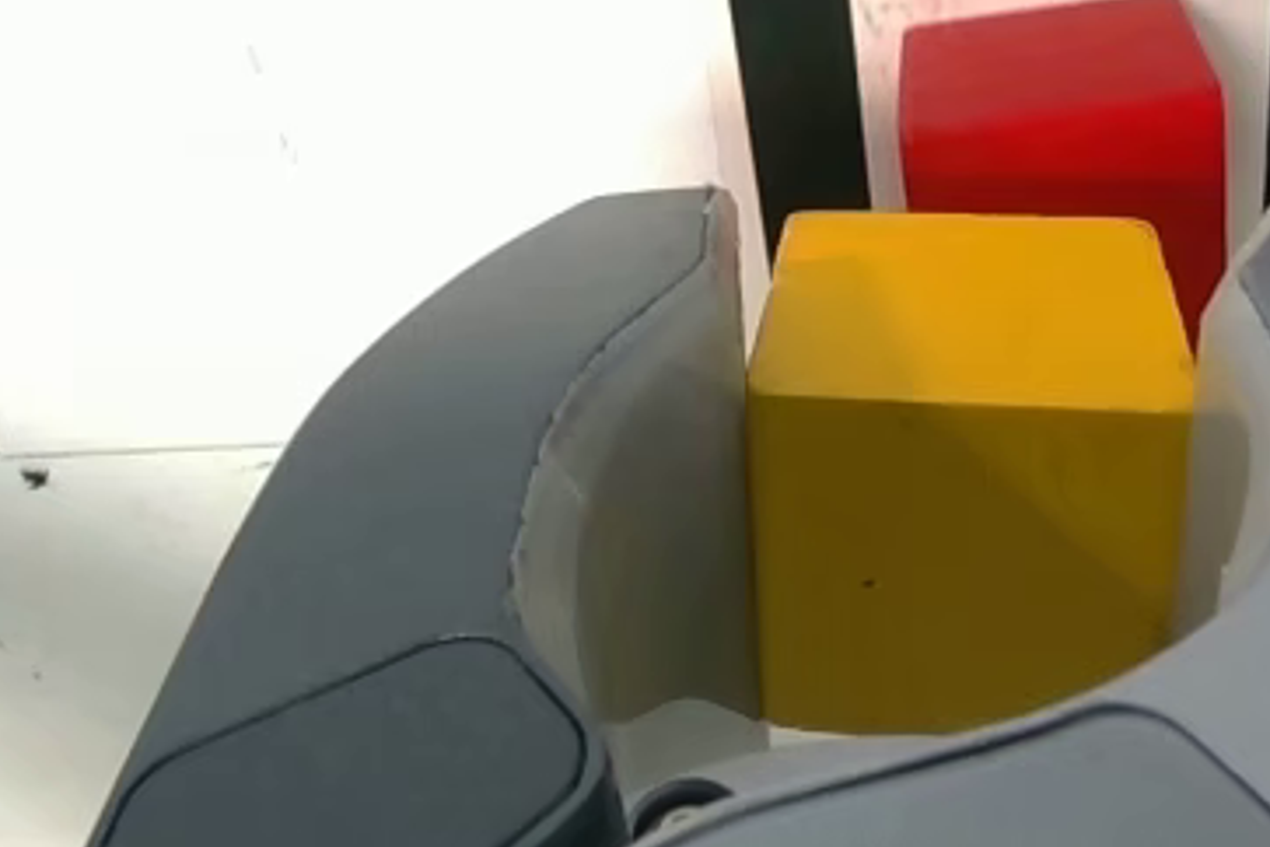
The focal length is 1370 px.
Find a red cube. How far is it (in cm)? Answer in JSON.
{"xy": [1075, 106], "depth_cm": 17.0}
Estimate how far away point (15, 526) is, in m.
0.282
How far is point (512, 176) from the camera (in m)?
0.226
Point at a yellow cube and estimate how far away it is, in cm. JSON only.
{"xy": [974, 379], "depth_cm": 12.1}
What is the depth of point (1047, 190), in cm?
17.2
